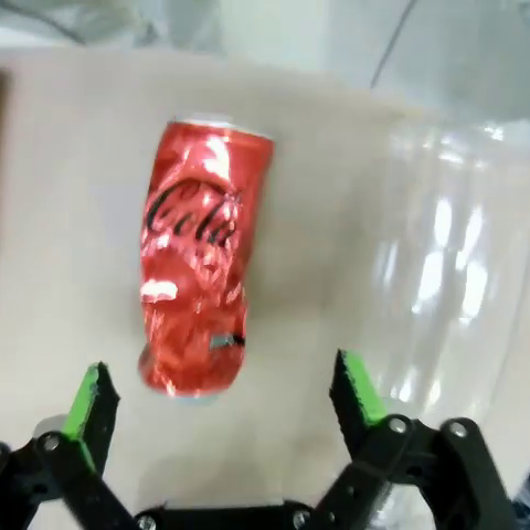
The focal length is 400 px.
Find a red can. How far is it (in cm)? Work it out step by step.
Location: (212, 165)
Edges: (178, 394), (216, 121)
Size in pixels = sqrt((216 - 178)**2 + (394 - 121)**2) = 276 px
Physical size ~ 12.0 cm
Distance from the camera = focal length * physical size / size in pixels = 400 * 12.0 / 276 = 17.4 cm
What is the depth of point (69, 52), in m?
0.19
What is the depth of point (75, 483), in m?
0.09
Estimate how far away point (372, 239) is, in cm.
20.9
